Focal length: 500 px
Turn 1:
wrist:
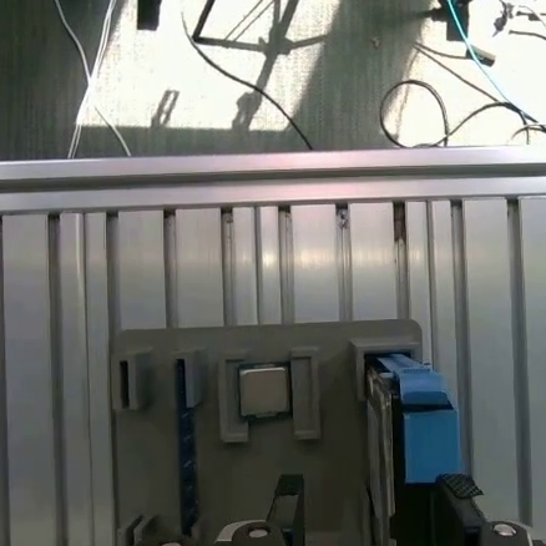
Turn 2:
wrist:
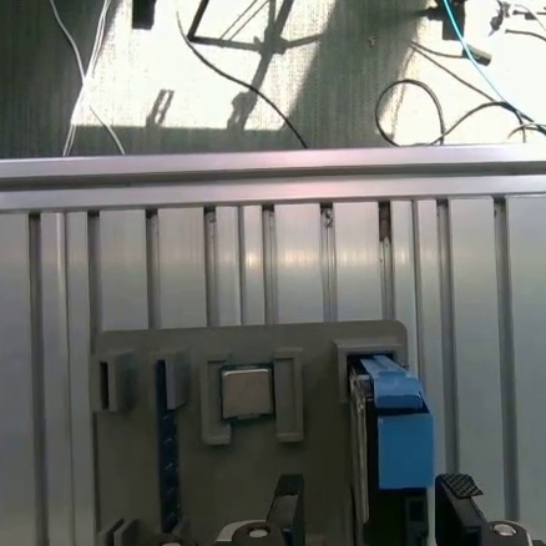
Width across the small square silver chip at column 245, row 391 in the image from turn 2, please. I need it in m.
Roughly 0.032 m.

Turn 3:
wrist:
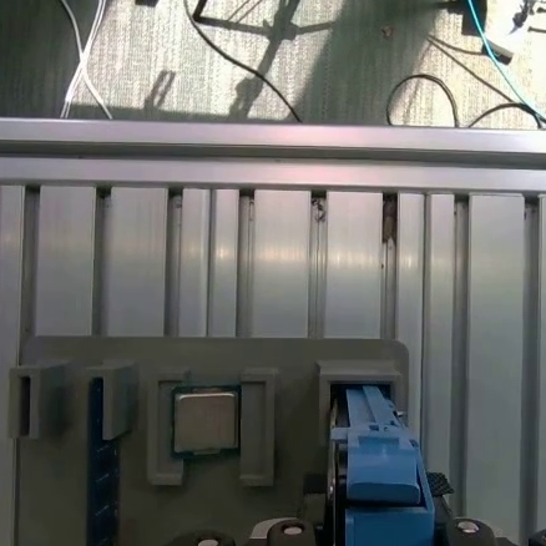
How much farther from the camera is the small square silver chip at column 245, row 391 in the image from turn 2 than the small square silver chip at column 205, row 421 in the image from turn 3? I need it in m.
0.064 m.

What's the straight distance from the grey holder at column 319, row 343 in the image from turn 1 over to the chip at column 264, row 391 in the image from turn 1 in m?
Roughly 0.047 m.

